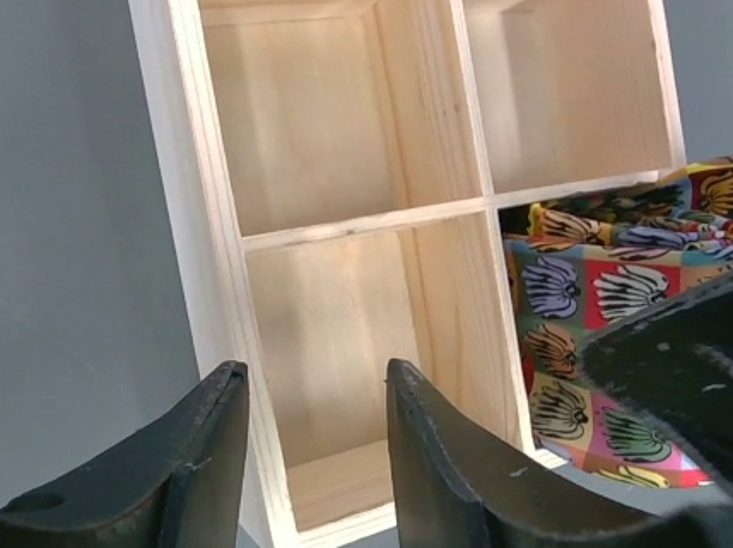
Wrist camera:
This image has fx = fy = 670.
Along the direction of approach, how far does the fabric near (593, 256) lie ahead of the tips in millimetres? Answer in JSON. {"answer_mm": 36}
Is the fingertip distance to the wooden tray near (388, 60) shorter than 67 millimetres? Answer in JSON. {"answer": false}
what's the side-to-side gap from the fingers to the fabric
I need it in millimetres. Answer in JSON. Use signs: + is right. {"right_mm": 71}
